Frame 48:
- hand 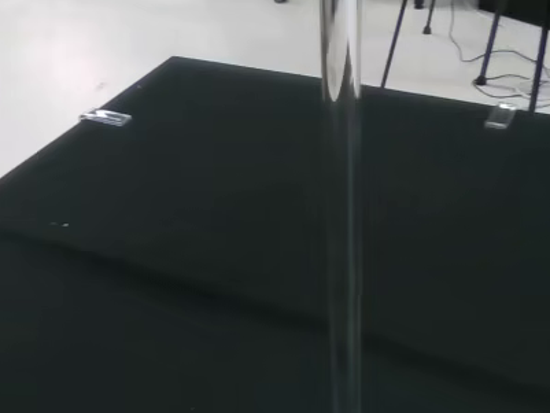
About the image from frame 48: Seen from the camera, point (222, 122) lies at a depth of 75.0 centimeters.
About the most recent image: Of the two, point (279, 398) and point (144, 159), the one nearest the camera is point (279, 398).
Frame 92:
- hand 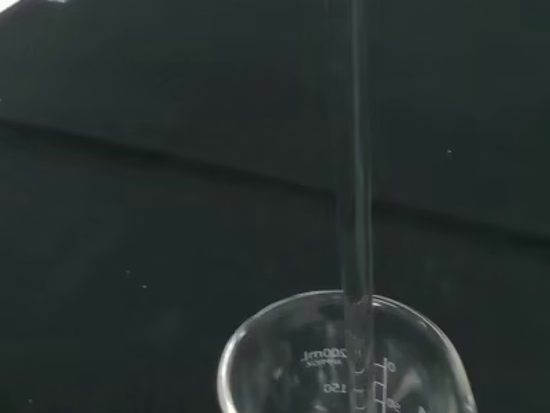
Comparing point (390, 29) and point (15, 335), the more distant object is point (390, 29).
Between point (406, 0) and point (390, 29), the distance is 5.0 centimeters.
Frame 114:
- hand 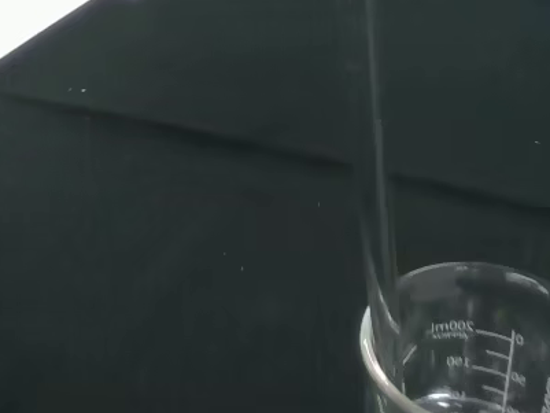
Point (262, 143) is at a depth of 51.2 centimeters.
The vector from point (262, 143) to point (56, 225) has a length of 13.5 centimeters.
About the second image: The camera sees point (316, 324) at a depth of 26.3 centimeters.
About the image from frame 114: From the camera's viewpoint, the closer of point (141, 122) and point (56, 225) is point (56, 225).
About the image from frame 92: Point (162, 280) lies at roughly 41.1 centimeters from the camera.
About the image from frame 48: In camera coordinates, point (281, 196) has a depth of 64.6 centimeters.
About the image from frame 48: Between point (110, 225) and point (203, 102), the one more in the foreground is point (110, 225).
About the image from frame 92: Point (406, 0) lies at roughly 65.1 centimeters from the camera.
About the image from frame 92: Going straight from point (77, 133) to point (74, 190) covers 6.1 centimeters.
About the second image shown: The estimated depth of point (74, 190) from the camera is 47.4 centimeters.
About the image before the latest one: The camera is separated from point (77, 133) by 52.1 centimeters.
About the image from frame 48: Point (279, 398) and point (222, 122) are 33.6 centimeters apart.
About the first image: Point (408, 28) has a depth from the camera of 286.0 centimeters.
